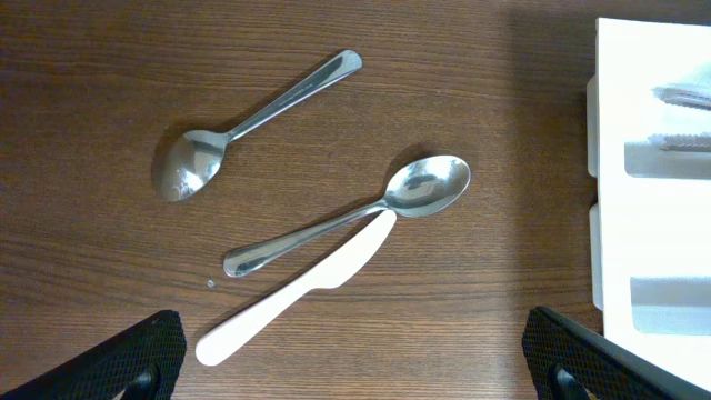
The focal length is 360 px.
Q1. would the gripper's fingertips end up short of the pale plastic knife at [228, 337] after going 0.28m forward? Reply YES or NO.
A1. NO

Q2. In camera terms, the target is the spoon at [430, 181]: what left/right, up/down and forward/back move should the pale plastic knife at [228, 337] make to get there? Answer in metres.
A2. Right 0.151m, up 0.115m, forward 0.015m

